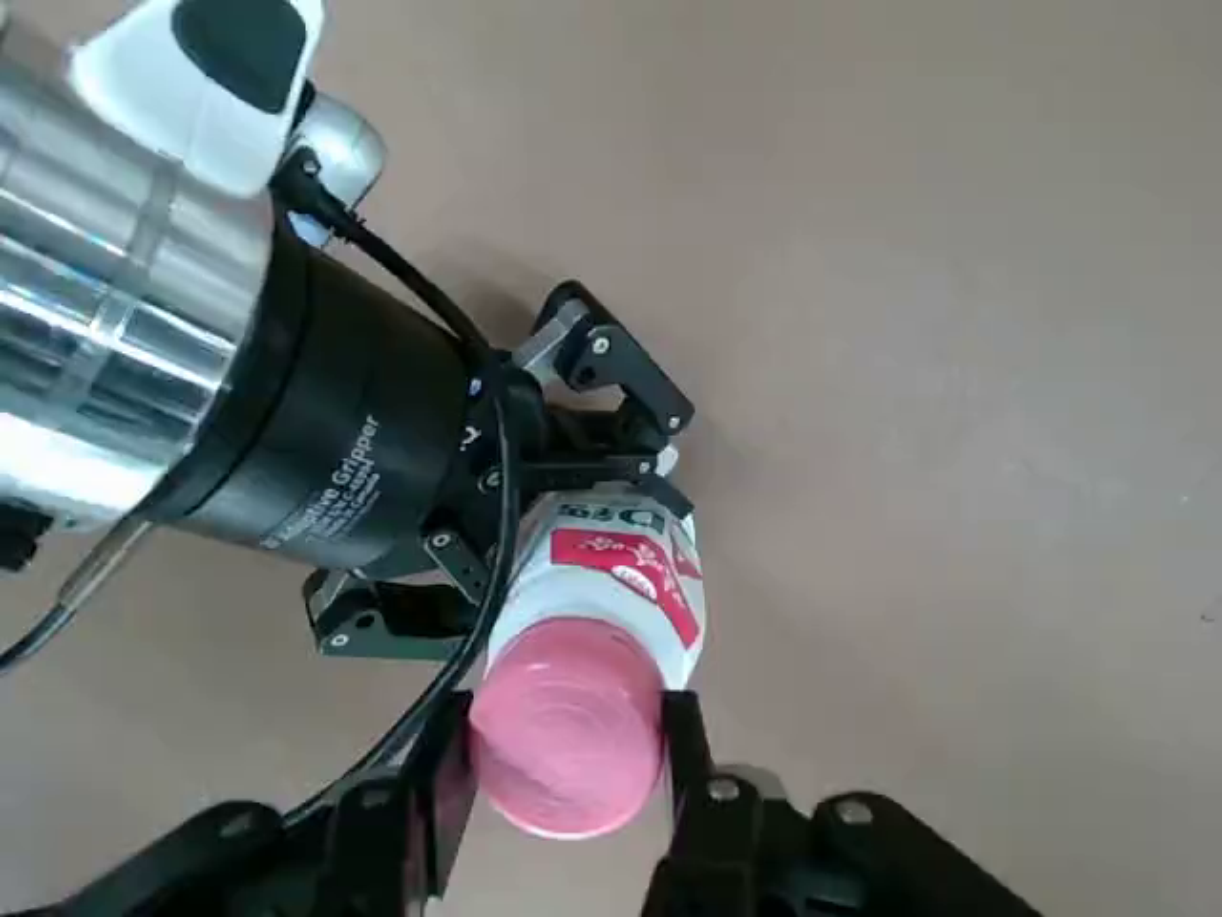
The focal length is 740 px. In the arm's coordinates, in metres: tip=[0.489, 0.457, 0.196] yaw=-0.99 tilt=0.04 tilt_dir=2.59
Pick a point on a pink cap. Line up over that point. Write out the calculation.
Pink cap: at (566, 715)
Where the gripper would land: (573, 720)
Error right in the picture: about 0.000 m
Error up in the picture: about 0.009 m
Picture right, in the arm's axes = (cos(yaw), sin(yaw)) = (cos(-0.99), sin(-0.99)) = (0.549, -0.836)
Picture up, in the arm's axes = (-sin(yaw), cos(yaw)) = (0.836, 0.549)
Move = error right * picture right + error up * picture up = 0.000 * (0.549, -0.836) + 0.009 * (0.836, 0.549) = (0.008, 0.005) m
Target = tip + move = (0.489, 0.457) + (0.008, 0.005) = (0.497, 0.462) m
Distance to move = sqrt(0.008^2 + 0.005^2) = 0.009 m
Lined up before the move (within 0.02 m)? 0.009 < 0.02, so yes
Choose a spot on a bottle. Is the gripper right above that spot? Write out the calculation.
Bottle: at (600, 629)
Where the gripper would land: (573, 720)
Error right in the picture: about 0.007 m
Error up in the picture: about 0.021 m
Picture right, in the arm's axes = (cos(yaw), sin(yaw)) = (cos(-0.99), sin(-0.99)) = (0.549, -0.836)
Picture up, in the arm's axes = (-sin(yaw), cos(yaw)) = (0.836, 0.549)
Move = error right * picture right + error up * picture up = 0.007 * (0.549, -0.836) + 0.021 * (0.836, 0.549) = (0.021, 0.006) m
Target = tip + move = (0.489, 0.457) + (0.021, 0.006) = (0.510, 0.463) m
Distance to move = sqrt(0.021^2 + 0.006^2) = 0.022 m
Lined up (within 0.02 m)? 0.022 >= 0.02, so no
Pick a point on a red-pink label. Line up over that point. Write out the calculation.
Red-pink label: at (634, 558)
Where the gripper would land: (573, 720)
Error right in the picture: about 0.013 m
Error up in the picture: about 0.024 m
Picture right, in the arm's axes = (cos(yaw), sin(yaw)) = (cos(-0.99), sin(-0.99)) = (0.549, -0.836)
Picture up, in the arm's axes = (-sin(yaw), cos(yaw)) = (0.836, 0.549)
Move = error right * picture right + error up * picture up = 0.013 * (0.549, -0.836) + 0.024 * (0.836, 0.549) = (0.027, 0.002) m
Target = tip + move = (0.489, 0.457) + (0.027, 0.002) = (0.516, 0.459) m
Distance to move = sqrt(0.027^2 + 0.002^2) = 0.027 m
Lined up before the move (within 0.02 m)? 0.027 >= 0.02, so no
